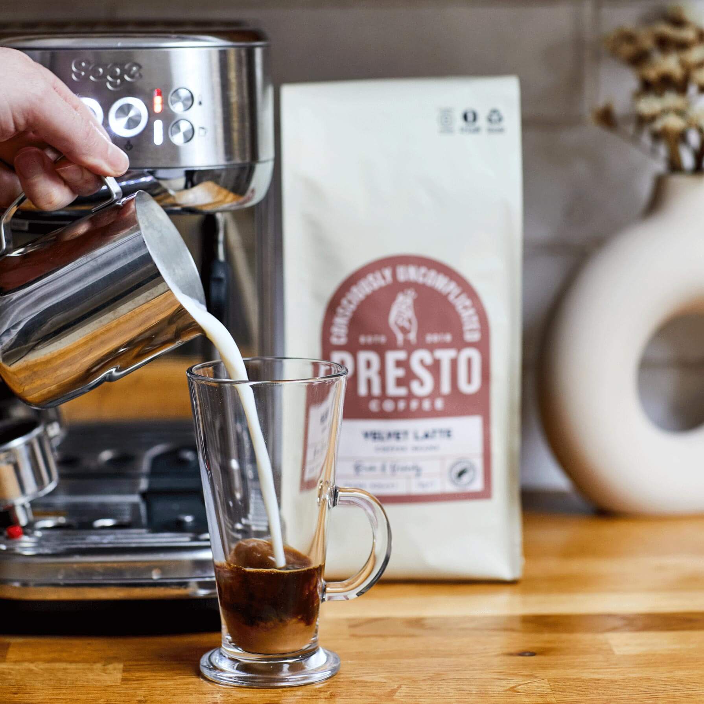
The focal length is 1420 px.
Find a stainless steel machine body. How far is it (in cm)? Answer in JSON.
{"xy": [176, 110], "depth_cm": 69.2}
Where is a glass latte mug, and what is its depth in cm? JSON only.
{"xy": [275, 515], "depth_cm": 65.6}
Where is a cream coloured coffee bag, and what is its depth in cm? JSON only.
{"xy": [411, 310], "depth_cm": 80.5}
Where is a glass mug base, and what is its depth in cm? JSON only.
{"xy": [269, 669], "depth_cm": 67.6}
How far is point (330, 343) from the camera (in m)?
0.810
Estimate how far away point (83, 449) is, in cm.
85.0
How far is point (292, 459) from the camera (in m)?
0.678
